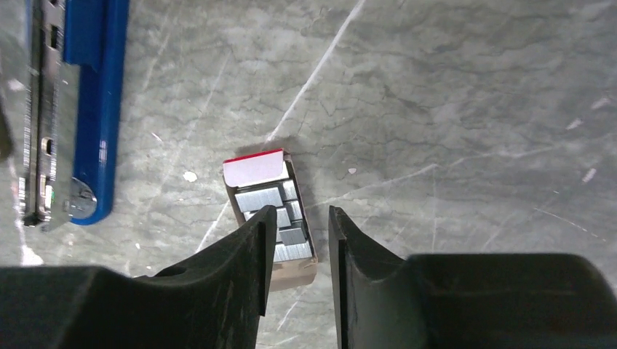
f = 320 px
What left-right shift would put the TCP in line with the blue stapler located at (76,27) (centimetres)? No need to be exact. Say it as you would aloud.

left: eleven centimetres

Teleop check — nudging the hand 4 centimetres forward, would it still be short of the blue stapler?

yes

